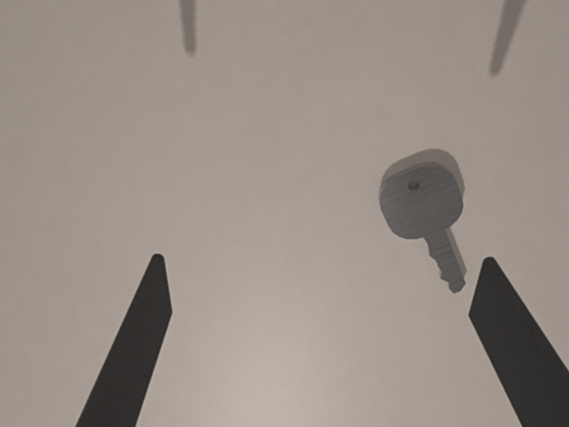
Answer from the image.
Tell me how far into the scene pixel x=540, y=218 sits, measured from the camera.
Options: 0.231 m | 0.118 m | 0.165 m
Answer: 0.165 m
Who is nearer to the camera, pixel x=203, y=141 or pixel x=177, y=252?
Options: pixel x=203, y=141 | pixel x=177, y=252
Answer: pixel x=203, y=141
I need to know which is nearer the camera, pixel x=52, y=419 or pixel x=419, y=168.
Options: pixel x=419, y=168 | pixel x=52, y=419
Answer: pixel x=419, y=168
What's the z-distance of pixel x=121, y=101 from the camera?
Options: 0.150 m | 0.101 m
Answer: 0.150 m
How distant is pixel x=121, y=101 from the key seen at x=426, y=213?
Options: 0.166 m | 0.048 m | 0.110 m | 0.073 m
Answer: 0.110 m
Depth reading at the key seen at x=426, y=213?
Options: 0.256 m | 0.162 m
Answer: 0.162 m
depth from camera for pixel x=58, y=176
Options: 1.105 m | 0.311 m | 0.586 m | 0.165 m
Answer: 0.165 m
